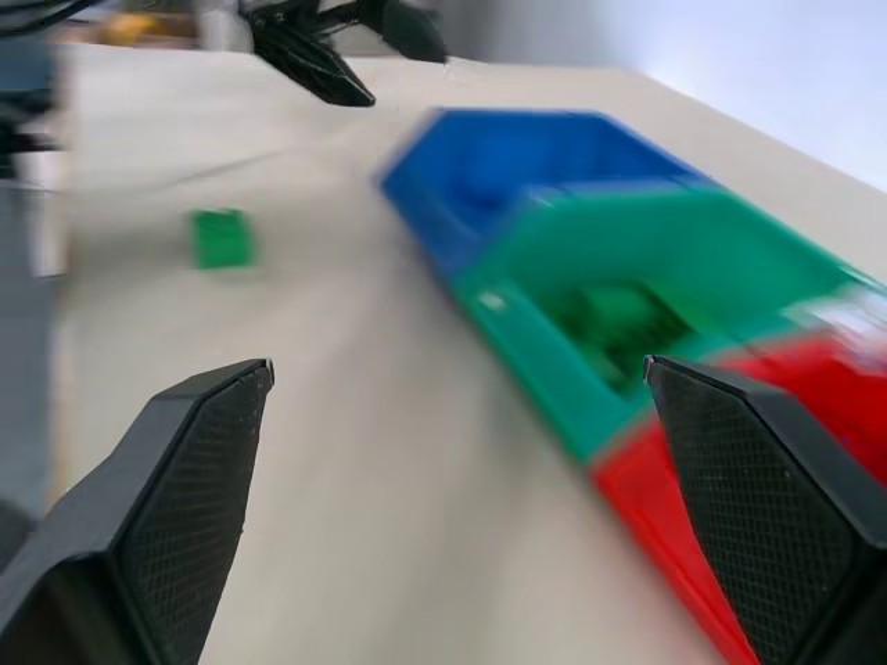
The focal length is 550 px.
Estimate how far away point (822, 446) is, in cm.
6.6
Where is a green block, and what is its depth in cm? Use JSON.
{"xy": [221, 238], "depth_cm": 31.2}
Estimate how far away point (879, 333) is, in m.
0.239
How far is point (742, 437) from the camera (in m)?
0.073
